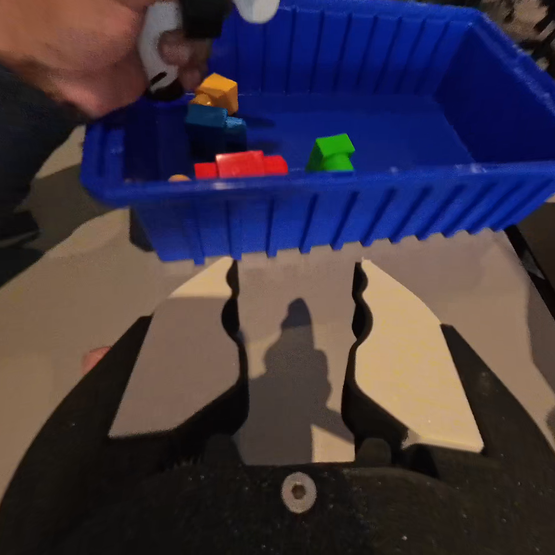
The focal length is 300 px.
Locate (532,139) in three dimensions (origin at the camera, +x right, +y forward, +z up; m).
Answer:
(0.266, 0.300, 0.144)

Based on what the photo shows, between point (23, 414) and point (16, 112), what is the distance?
0.582 ft

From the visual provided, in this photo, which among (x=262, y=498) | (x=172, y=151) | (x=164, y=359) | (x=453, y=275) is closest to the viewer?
(x=262, y=498)

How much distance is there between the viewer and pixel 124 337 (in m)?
0.086

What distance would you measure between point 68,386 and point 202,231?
0.455 feet

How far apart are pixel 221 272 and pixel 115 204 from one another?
102 millimetres

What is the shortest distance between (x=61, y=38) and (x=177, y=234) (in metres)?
0.118

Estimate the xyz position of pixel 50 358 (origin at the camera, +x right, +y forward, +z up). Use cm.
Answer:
(-15.8, 22.1, -5.7)

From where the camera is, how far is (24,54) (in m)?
0.149

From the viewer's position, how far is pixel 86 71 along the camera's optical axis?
16.2cm

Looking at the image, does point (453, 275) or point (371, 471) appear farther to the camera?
point (453, 275)

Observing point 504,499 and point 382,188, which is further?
point 382,188

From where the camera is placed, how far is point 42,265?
255mm

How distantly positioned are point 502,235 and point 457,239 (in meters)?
0.059

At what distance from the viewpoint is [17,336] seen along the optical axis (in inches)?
8.91

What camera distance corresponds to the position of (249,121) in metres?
0.362

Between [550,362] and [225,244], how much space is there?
0.304m

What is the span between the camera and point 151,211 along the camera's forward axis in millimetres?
203

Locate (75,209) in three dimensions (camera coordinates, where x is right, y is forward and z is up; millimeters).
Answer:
(-180, 284, 60)

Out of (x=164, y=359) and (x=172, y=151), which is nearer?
(x=164, y=359)

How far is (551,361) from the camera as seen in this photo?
25.3 cm

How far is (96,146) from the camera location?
0.610 ft

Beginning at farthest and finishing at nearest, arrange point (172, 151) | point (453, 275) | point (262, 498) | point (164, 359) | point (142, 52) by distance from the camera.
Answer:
point (172, 151), point (453, 275), point (142, 52), point (164, 359), point (262, 498)
